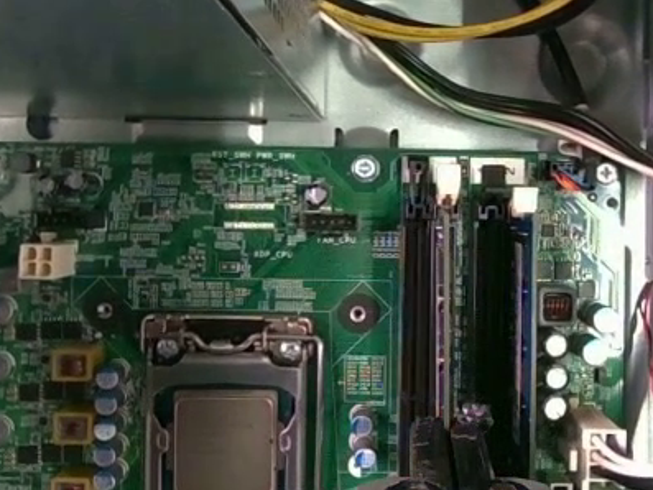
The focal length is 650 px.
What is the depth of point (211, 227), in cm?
19.5
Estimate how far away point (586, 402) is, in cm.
19.3
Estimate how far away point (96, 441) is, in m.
0.19
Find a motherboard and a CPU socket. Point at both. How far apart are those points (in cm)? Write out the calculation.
Motherboard: at (148, 341), depth: about 19.1 cm
CPU socket: at (232, 398), depth: about 18.8 cm
Difference across the image: about 3.0 cm
Depth difference = 19.1 - 18.8 = 0.3 cm
Straight-line distance = sqrt(difference across the image^2 + depth difference^2) = sqrt(3.0^2 + 0.3^2) = 3.0 cm
